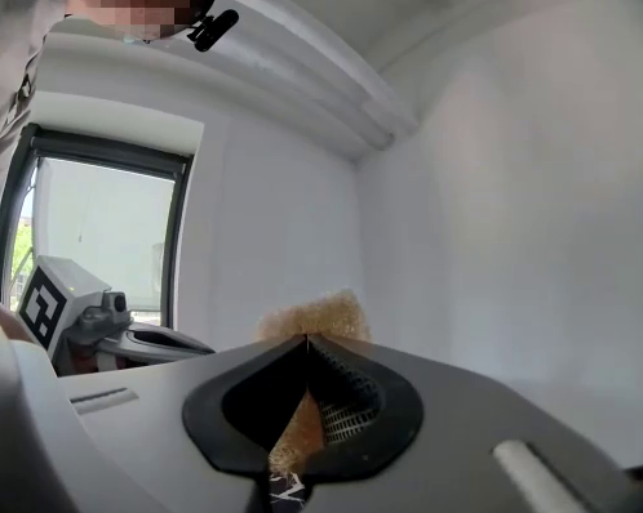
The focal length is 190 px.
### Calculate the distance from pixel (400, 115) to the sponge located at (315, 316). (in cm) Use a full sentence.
A straight line from pixel (400, 115) to the sponge located at (315, 316) would be 120.6 centimeters long.

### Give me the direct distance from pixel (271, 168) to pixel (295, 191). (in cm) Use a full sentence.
Going straight from pixel (271, 168) to pixel (295, 191) covers 16.8 centimeters.

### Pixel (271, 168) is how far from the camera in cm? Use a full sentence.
The camera is separated from pixel (271, 168) by 88.1 centimeters.

